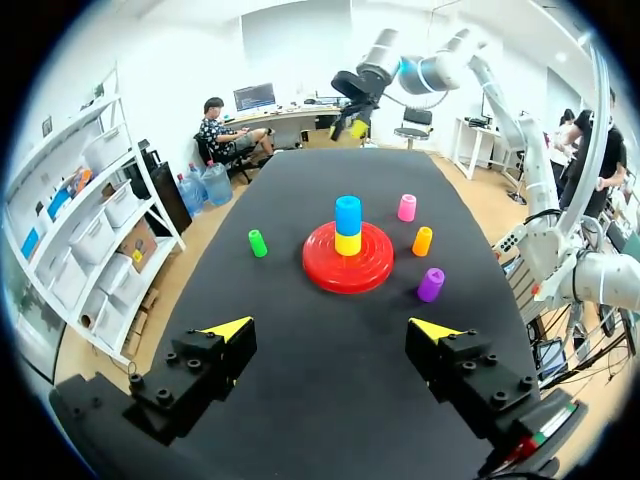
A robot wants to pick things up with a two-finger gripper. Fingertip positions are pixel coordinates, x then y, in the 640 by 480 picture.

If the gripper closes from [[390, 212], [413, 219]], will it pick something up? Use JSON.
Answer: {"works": false, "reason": "misses"}

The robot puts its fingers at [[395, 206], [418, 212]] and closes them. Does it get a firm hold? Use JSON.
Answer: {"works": true}

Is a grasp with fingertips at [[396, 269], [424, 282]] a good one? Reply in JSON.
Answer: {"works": false, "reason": "finger_hits_object"}

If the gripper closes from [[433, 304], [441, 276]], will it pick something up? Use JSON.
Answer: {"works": true}

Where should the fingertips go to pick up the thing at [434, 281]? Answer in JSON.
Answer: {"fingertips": [[416, 280], [443, 295]]}

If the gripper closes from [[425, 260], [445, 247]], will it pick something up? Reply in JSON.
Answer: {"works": false, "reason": "misses"}

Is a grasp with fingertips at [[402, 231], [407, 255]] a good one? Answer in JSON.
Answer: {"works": false, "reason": "misses"}

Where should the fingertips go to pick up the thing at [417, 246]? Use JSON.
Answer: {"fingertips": [[410, 239], [434, 248]]}

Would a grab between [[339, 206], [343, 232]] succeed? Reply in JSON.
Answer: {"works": true}

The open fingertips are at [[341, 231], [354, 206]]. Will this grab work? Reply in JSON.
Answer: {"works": true}

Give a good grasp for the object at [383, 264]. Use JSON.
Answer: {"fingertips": [[330, 218], [366, 218]]}

